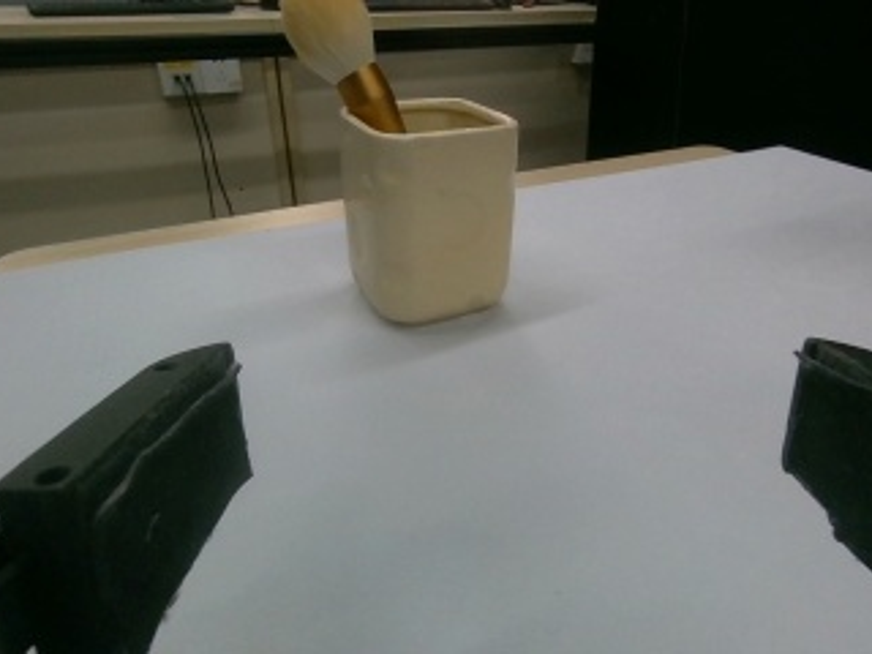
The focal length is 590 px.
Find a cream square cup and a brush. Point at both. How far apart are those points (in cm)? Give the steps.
Cream square cup: pixel (429, 178), depth: about 29.3 cm
Brush: pixel (328, 28), depth: about 29.0 cm
Difference in the image plane: about 8.9 cm
Depth difference = 29.3 - 29.0 = 0.3 cm
Distance = sqrt(difference in the image plane^2 + depth difference^2) = sqrt(8.9^2 + 0.3^2) = 8.9 cm
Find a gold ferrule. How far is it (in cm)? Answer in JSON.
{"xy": [363, 88], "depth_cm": 31.1}
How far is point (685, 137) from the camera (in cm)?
152.9
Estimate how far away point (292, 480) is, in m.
0.240
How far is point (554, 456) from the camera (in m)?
0.254
